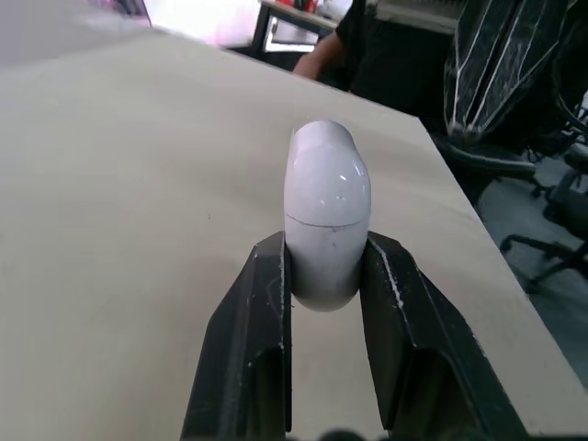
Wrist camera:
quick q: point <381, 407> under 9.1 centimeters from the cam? yes
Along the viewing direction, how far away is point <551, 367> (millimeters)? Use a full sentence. The distance between the lens and point <551, 367> is 169 millimeters.
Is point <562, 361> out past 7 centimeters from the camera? yes
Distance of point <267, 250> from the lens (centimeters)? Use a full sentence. Point <267, 250> appears at a camera distance of 7.9 centimeters.
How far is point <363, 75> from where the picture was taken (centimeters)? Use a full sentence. Relative to the camera, point <363, 75> sits at a depth of 85.9 centimeters.
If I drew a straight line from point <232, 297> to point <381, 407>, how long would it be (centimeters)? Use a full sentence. The distance separating point <232, 297> and point <381, 407> is roughly 3.6 centimeters.
